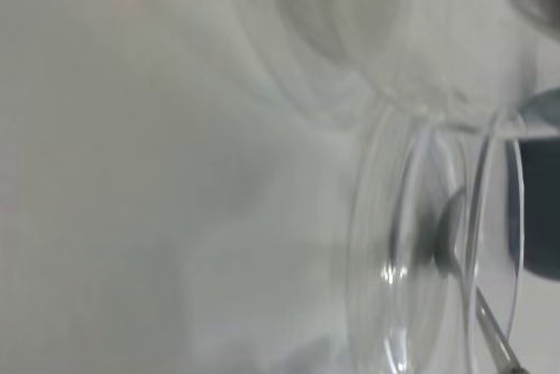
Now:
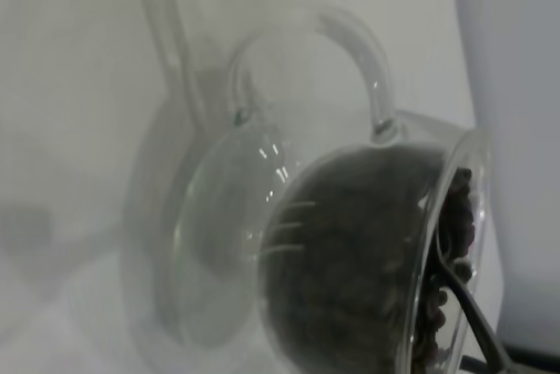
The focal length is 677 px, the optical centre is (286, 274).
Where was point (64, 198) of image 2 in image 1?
out of view
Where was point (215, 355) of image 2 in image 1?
[340, 89]
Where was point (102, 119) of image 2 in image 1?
out of view
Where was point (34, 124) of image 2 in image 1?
out of view
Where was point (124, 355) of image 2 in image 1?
[205, 93]
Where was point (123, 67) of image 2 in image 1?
out of view
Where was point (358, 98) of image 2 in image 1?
out of view
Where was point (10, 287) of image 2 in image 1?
out of view
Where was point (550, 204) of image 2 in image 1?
out of view
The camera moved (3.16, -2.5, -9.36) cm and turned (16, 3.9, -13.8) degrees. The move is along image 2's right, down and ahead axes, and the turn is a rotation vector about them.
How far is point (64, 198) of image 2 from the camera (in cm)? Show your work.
Match in image 1: out of view, so can't triangulate
Depth by eye ~ 16.7 cm
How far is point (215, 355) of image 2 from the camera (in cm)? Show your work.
Match in image 1: (340, 89)
Lens distortion: small
Without the rotation = (340, 89) rotated by (-16, -3.9, 13.8) degrees = (312, 293)
Shift in x = 312 - 215 = 97 px
Pixels from centre = 312 - 286 = 26 px
Depth = (focal length * move right - pixels from centre * move ahead) / shift = (677 * 3.16 - 26 * (-9.36)) / 97 = (2139.32 - (-243.36)) / 97 = 2382.68 / 97 = 24.6 cm
